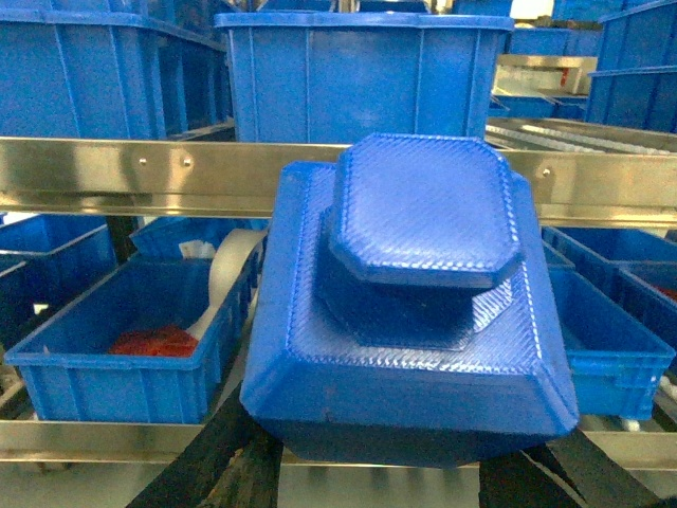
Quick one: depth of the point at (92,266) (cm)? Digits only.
137.0
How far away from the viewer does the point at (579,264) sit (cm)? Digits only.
141.5
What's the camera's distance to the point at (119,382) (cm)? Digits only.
77.8
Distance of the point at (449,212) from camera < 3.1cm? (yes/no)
No
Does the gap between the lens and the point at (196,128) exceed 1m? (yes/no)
No
